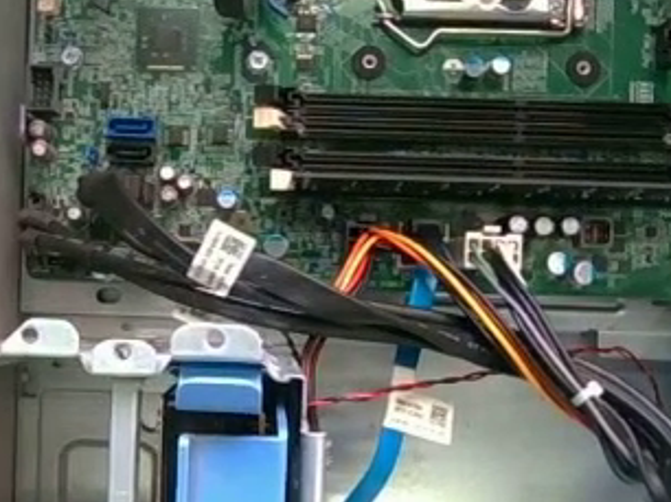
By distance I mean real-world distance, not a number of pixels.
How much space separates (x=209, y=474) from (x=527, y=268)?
17.9cm

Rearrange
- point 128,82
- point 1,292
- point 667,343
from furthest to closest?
point 667,343, point 128,82, point 1,292

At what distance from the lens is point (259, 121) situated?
0.291 metres

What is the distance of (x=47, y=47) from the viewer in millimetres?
304

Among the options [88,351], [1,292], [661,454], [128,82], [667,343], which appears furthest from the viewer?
[667,343]

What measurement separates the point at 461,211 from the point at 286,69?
79 mm

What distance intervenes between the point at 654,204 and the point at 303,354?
14.3 centimetres

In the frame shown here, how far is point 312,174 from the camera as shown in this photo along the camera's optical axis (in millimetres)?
291

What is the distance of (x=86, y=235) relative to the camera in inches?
11.69

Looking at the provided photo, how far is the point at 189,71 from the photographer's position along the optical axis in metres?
0.309

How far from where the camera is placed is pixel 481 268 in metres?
0.283

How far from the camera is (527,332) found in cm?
26.3

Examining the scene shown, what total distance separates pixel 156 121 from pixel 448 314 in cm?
12.2

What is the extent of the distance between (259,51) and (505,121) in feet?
0.289

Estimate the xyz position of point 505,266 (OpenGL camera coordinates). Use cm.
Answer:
(5.2, -0.5, -27.9)

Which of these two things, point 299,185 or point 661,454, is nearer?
point 661,454

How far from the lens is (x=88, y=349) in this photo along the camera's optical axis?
16.5cm

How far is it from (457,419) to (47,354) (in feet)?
0.659

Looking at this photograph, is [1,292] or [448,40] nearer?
[1,292]

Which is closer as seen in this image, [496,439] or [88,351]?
[88,351]

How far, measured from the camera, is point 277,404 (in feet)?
0.582

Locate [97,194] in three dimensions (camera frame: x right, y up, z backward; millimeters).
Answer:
(-71, 17, -258)

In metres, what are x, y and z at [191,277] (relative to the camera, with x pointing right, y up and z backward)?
(-0.040, -0.007, -0.242)
